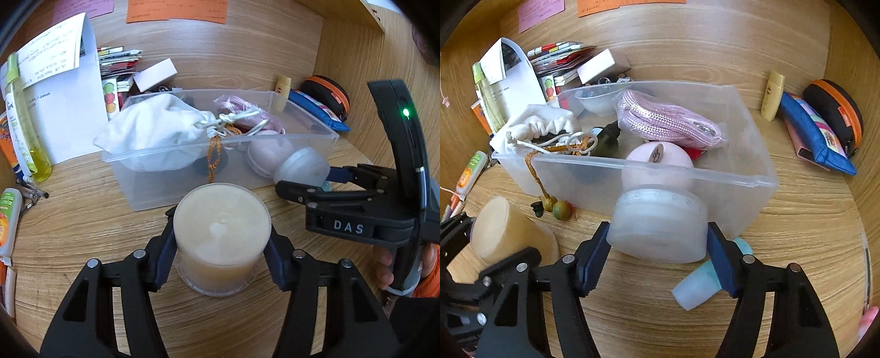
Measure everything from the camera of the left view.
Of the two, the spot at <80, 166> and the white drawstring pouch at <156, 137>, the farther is the spot at <80, 166>.
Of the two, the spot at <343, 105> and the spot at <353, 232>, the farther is the spot at <343, 105>.
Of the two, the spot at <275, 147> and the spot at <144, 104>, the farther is the spot at <275, 147>.
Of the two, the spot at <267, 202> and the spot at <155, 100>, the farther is the spot at <267, 202>.
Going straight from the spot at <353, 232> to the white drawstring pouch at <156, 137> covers 5.8 inches.
